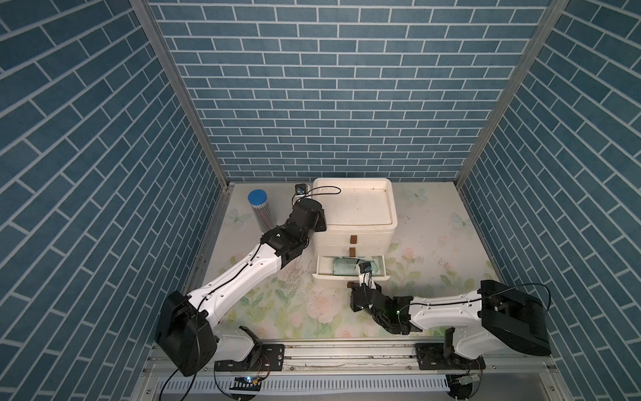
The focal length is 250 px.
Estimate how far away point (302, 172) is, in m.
1.232
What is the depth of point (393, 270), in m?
0.941
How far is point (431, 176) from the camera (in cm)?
125.5
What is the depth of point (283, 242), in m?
0.557
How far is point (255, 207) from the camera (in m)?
0.909
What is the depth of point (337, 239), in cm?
79.6
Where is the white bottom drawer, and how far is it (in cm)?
(325, 267), 94.2 cm
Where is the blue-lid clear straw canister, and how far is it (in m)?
(258, 197), 0.903 m
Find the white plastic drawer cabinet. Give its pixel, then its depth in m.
(360, 213), 0.814 m
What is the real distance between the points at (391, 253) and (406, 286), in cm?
14.0
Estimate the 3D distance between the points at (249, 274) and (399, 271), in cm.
62.7
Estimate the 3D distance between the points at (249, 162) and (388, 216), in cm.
73.5
